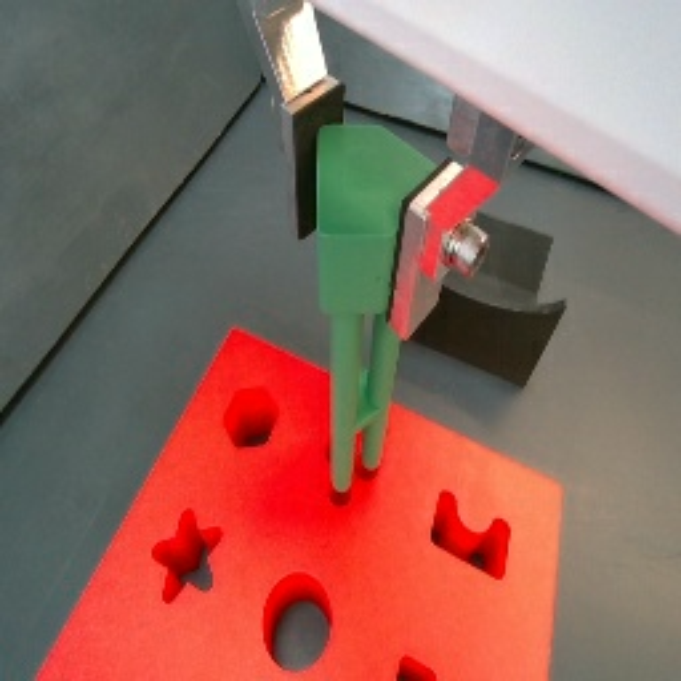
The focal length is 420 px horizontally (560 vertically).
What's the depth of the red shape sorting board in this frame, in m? 0.223m
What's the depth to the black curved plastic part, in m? 0.305m
